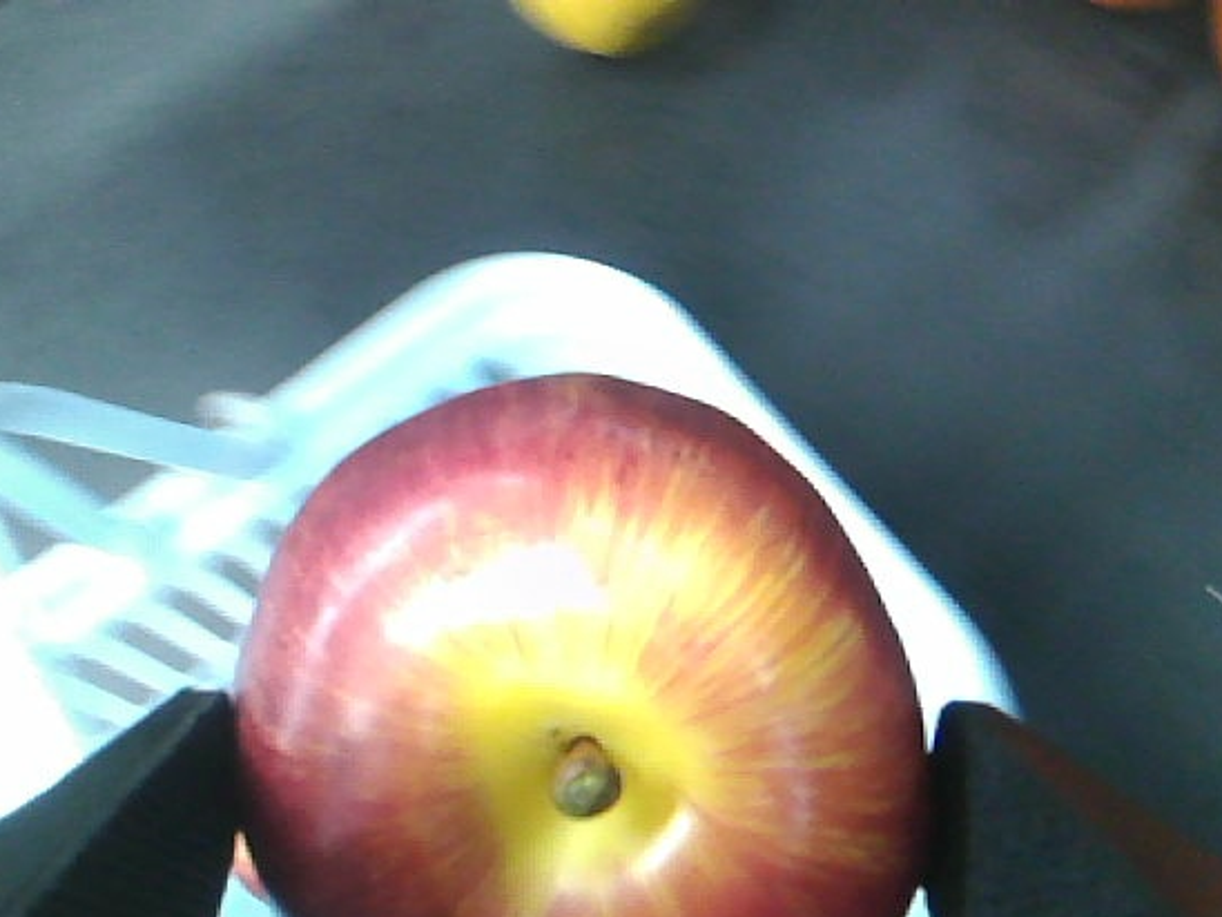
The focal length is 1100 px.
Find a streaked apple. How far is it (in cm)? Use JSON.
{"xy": [583, 726], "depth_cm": 10.6}
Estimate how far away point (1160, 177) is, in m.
0.470
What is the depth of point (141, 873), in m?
0.094
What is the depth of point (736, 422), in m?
0.121
